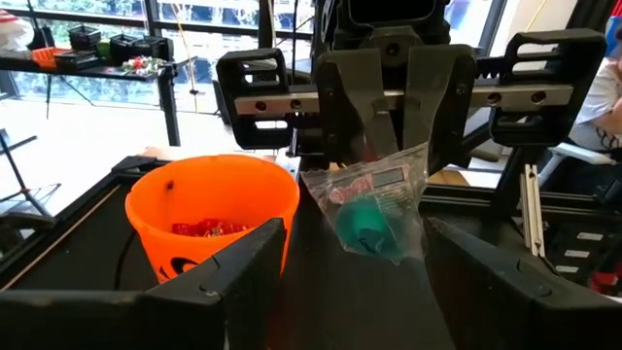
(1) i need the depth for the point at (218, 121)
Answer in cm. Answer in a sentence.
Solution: The estimated depth of the point at (218, 121) from the camera is 315.6 cm.
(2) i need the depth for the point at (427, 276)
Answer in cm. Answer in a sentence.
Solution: The estimated depth of the point at (427, 276) from the camera is 43.9 cm.
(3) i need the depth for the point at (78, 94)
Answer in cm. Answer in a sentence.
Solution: The estimated depth of the point at (78, 94) from the camera is 317.0 cm.
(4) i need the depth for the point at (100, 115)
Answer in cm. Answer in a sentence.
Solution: The estimated depth of the point at (100, 115) from the camera is 306.9 cm.
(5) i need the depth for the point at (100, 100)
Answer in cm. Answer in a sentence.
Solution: The estimated depth of the point at (100, 100) from the camera is 320.8 cm.
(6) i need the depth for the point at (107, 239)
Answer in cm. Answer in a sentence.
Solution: The estimated depth of the point at (107, 239) from the camera is 45.0 cm.
